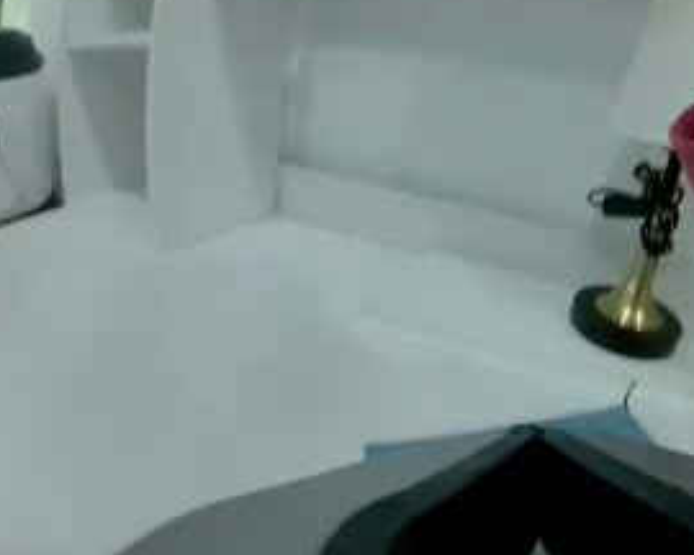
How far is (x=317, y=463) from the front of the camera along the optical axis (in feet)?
0.832

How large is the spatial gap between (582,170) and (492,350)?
11.16 inches

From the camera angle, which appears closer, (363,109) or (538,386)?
(538,386)

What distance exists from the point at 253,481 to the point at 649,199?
39.9 cm

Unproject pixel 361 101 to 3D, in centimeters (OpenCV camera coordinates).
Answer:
(0.8, -26.3, 57.4)

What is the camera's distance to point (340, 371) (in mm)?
339

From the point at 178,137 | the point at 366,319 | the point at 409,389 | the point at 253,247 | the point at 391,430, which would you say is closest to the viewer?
the point at 391,430

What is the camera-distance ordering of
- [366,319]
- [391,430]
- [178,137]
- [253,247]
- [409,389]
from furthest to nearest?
[253,247] → [178,137] → [366,319] → [409,389] → [391,430]

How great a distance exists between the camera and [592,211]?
17.32 inches

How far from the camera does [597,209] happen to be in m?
0.434

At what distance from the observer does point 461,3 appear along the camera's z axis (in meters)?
0.444

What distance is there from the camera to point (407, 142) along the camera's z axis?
0.556 m

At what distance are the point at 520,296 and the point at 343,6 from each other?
0.500 metres

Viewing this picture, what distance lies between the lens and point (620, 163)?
0.399 metres

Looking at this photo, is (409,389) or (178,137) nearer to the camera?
(409,389)

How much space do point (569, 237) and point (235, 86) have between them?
1.649 feet

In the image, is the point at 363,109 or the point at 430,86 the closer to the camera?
the point at 430,86

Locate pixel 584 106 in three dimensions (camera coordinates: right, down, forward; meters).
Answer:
(0.289, -0.226, 0.403)

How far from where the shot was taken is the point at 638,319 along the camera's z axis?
0.316 meters

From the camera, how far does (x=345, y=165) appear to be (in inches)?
24.48

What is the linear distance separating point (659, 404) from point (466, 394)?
0.583ft

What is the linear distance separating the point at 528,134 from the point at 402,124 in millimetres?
187

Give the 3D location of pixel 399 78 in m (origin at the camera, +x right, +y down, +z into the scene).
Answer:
(0.059, -0.287, 0.531)
